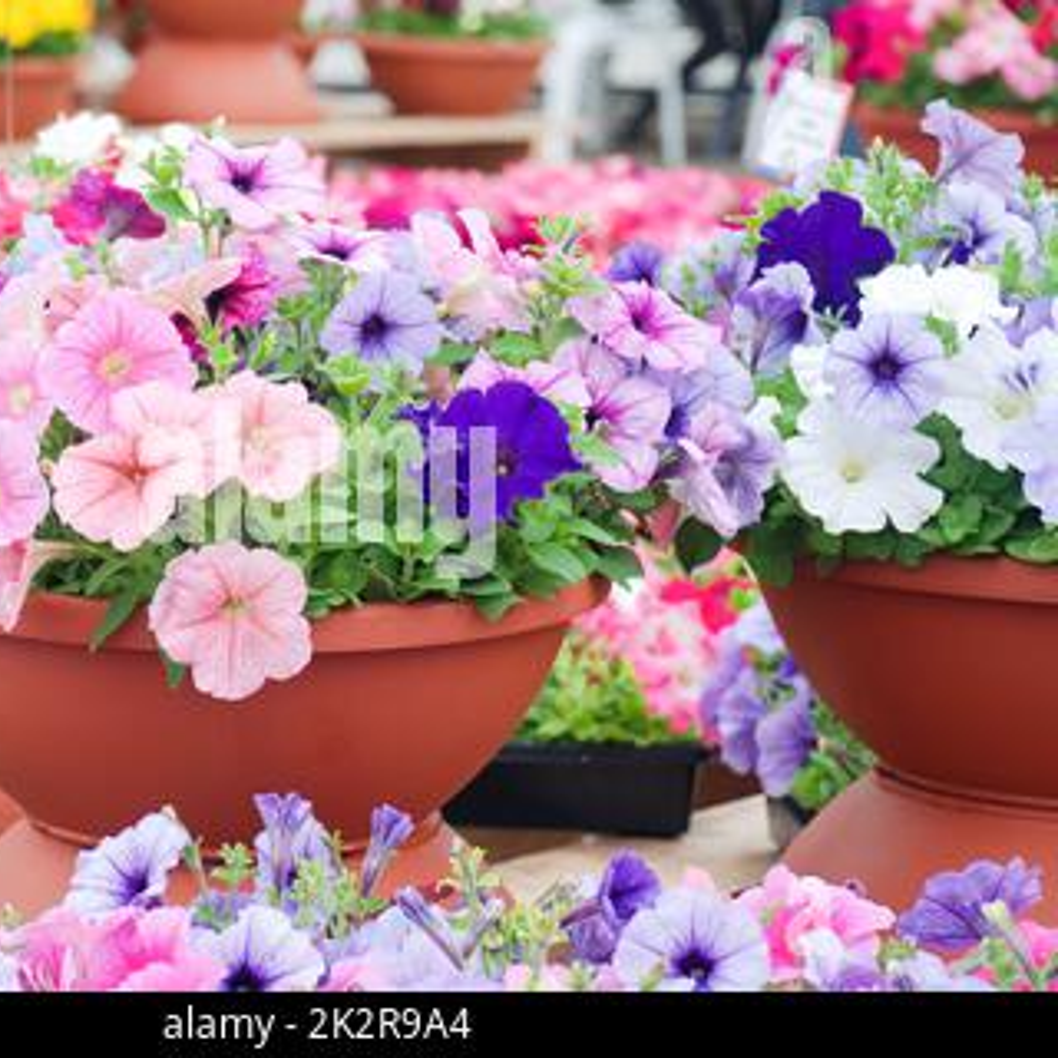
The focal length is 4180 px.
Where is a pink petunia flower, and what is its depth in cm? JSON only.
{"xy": [233, 619], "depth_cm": 186.3}
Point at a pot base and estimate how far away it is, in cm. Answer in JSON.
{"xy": [54, 857], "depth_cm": 203.9}
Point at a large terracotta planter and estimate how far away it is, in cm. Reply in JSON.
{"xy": [209, 748], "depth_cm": 193.4}
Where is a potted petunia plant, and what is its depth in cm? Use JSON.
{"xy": [243, 497], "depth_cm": 187.2}
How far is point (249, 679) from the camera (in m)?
1.863
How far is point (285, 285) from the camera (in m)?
1.994
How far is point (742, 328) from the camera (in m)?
2.110
